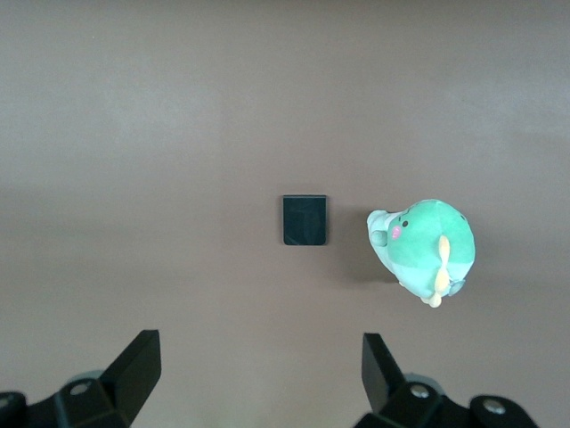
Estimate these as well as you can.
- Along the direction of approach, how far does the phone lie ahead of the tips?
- About 16.5 inches, forward only.
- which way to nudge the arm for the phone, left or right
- The answer is right.
